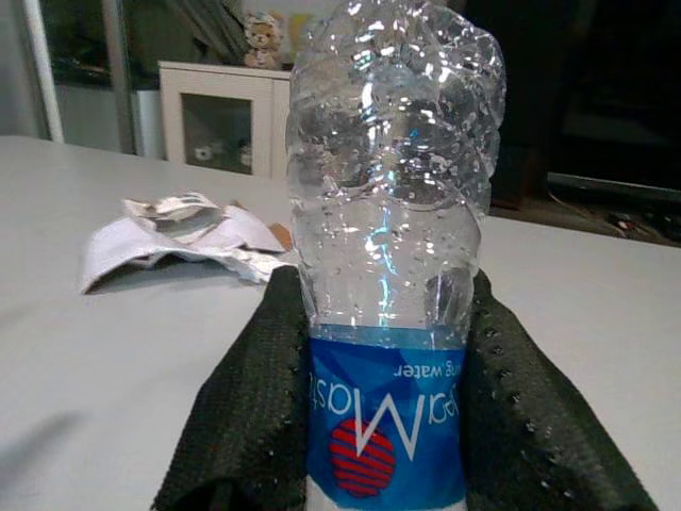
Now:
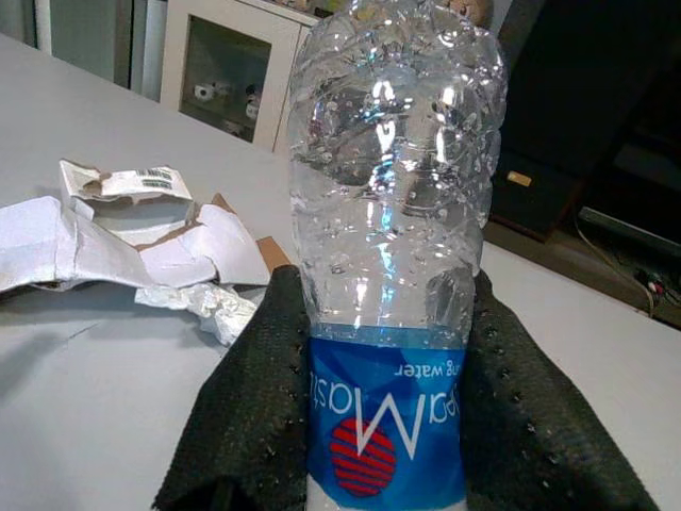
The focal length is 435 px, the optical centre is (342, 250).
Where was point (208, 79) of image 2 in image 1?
[204, 142]
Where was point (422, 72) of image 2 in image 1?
moved
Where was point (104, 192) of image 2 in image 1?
[159, 211]
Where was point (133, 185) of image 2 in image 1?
[176, 204]
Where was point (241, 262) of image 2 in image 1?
[260, 237]
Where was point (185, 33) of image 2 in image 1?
[179, 107]
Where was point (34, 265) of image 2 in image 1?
[130, 250]
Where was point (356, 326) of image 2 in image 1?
moved
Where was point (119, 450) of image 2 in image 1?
[209, 332]
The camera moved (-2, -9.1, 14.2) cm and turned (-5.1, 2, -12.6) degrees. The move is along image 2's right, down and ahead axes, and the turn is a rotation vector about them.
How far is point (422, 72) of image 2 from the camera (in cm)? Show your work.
Match in image 1: it moved, so can't triangulate
Depth: about 7.7 cm
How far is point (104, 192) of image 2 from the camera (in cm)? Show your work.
Match in image 1: (159, 211)
Lens distortion: small
Corrected for the turn = (159, 211) rotated by (5.1, -2, 12.6) degrees = (156, 129)
Parallax in y = 129 - 192 = -63 px
Pixels from centre = 129 - 250 = -121 px
Depth = (focal length * move down - pixels from centre * move ahead) / parallax = (435 * (-9.1) - (-121) * 14.2) / (-63) = (-3958.5 - (-1718.2)) / (-63) = -2240.3 / (-63) = 35.6 cm
